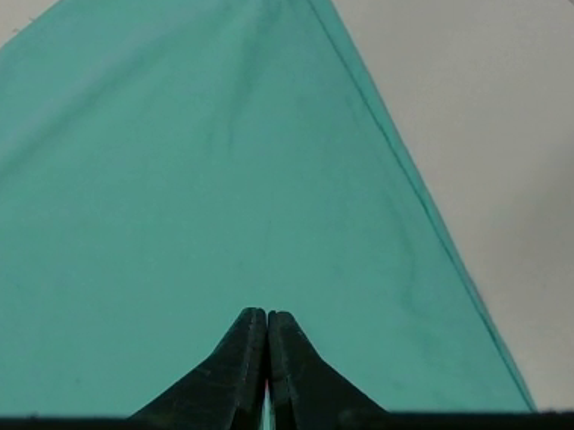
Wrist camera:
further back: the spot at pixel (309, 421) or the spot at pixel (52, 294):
the spot at pixel (52, 294)
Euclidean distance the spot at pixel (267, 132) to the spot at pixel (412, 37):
111 mm
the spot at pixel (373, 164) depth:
391 mm
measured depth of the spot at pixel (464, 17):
375 mm
